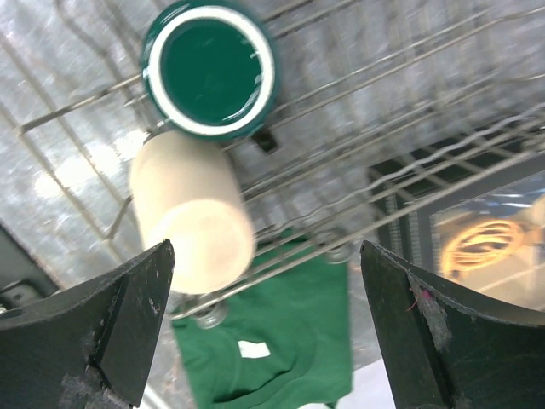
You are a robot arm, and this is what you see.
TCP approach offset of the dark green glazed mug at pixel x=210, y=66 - 0.10m
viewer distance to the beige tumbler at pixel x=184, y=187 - 0.19m
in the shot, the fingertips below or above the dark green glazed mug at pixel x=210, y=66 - below
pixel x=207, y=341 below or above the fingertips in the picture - below
